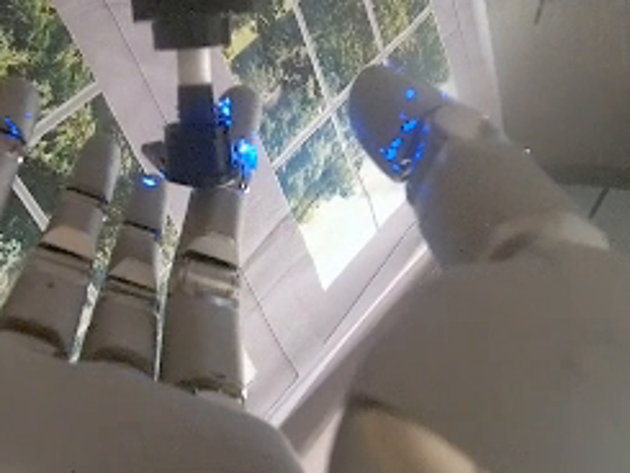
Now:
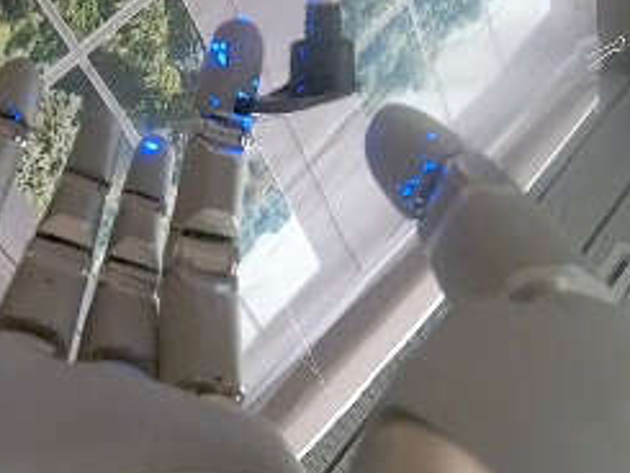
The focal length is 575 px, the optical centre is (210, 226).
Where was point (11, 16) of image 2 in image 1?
out of view
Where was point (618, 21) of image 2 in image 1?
[524, 134]
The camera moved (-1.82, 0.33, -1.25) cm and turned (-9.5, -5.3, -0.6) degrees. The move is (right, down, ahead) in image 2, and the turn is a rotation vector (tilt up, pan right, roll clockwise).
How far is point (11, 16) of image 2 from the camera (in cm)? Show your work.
In image 1: out of view, so can't triangulate
Depth by eye ≈ 47.4 cm
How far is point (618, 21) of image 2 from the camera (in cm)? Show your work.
In image 1: (524, 134)
Lens distortion: small, but non-square pixels can throw off triangulation
Depth by eye ≈ 188.6 cm
